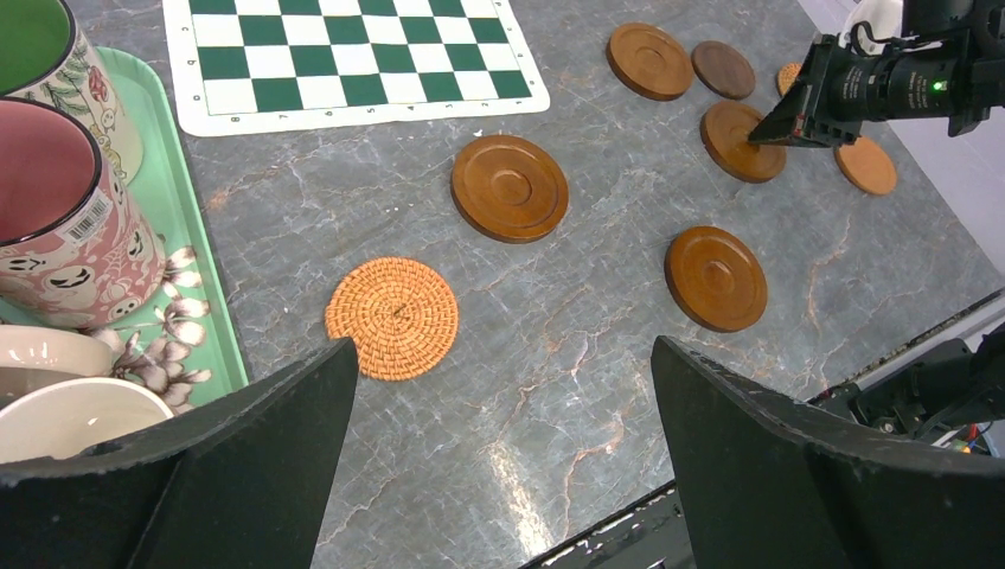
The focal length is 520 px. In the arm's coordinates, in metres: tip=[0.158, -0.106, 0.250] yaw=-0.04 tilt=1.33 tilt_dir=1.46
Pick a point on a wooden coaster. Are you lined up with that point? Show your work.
Wooden coaster: pixel (392, 308)
Going straight down, the gripper lands at: (410, 454)
Error right in the image ≈ -0.022 m
Error up in the image ≈ 0.105 m
Image right, in the arm's axes = (cos(yaw), sin(yaw)) = (cos(-0.04), sin(-0.04)) = (0.999, -0.040)
Image up, in the arm's axes = (-sin(yaw), cos(yaw)) = (0.040, 0.999)
Move = error right × image right + error up × image up = -0.022 × (0.999, -0.040) + 0.105 × (0.040, 0.999) = (-0.018, 0.106) m
New position = tip + move = (0.158, -0.106) + (-0.018, 0.106) = (0.140, 0.000) m
Distance to move = √((-0.018)² + 0.106²) = 0.108 m
Lined up (within 0.02 m)? 0.108 ≥ 0.02, so no
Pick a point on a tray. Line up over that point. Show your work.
Tray: pixel (172, 338)
Going straight down, the gripper lands at: (410, 454)
Error right in the image ≈ -0.165 m
Error up in the image ≈ 0.067 m
Image right, in the arm's axes = (cos(yaw), sin(yaw)) = (cos(-0.04), sin(-0.04)) = (0.999, -0.040)
Image up, in the arm's axes = (-sin(yaw), cos(yaw)) = (0.040, 0.999)
Move = error right × image right + error up × image up = -0.165 × (0.999, -0.040) + 0.067 × (0.040, 0.999) = (-0.162, 0.074) m
New position = tip + move = (0.158, -0.106) + (-0.162, 0.074) = (-0.004, -0.032) m
Distance to move = √((-0.162)² + 0.074²) = 0.178 m
Lined up before the move (within 0.02 m)? 0.178 ≥ 0.02, so no
